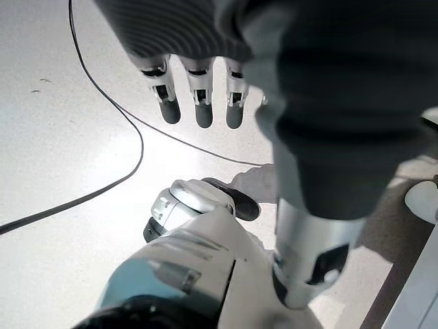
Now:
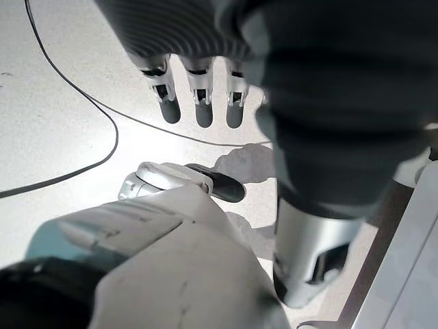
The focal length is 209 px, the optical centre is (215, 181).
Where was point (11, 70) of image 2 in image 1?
[50, 77]
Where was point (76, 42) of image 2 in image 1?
[113, 56]
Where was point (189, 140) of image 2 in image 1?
[209, 155]
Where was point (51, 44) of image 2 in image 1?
[90, 56]
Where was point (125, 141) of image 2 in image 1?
[149, 152]
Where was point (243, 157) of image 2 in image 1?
[260, 177]
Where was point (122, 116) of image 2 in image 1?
[146, 126]
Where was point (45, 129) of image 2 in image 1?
[75, 134]
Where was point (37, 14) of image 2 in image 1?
[80, 28]
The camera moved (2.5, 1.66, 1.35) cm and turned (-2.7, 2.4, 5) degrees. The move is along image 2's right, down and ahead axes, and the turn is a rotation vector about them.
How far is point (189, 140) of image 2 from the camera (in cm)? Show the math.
Match in image 1: (209, 155)
Lens distortion: small
With the camera's turn undone = (209, 155) rotated by (2.7, -2.4, -5) degrees = (197, 146)
Parallax in x = 197 - 189 = 8 px, too small to triangulate
Estimated depth ≈ 63.8 cm
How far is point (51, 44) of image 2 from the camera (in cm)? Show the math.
Match in image 1: (90, 56)
Lens distortion: small
With the camera's turn undone = (90, 56) rotated by (2.7, -2.4, -5) degrees = (62, 51)
Parallax in x = 62 - 51 = 11 px
Pixels from centre = 62 - 215 = -153 px
Depth = (focal length × move right - pixels from centre × move ahead) / parallax = (209 × 2.5 - (-153) × 1.35) / 11 = (522.5 - (-206.55)) / 11 = 729.05 / 11 = 66.3 cm
